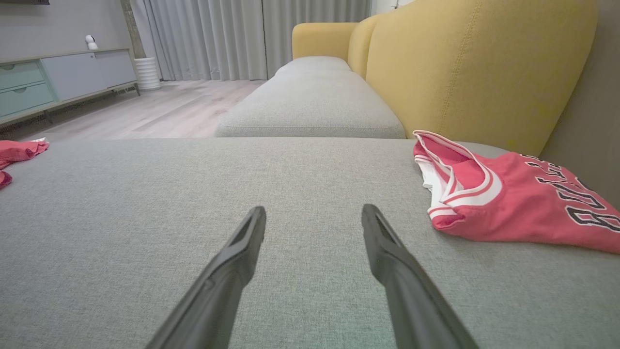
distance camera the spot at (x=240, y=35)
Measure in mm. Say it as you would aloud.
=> Three thousand three hundred fifty-one millimetres
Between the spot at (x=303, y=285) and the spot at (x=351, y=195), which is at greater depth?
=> The spot at (x=351, y=195)
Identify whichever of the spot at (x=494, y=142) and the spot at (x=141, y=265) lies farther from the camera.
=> The spot at (x=494, y=142)
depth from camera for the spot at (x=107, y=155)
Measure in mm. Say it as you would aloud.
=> Three hundred eighty-eight millimetres
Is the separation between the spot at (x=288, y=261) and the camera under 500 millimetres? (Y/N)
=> Y
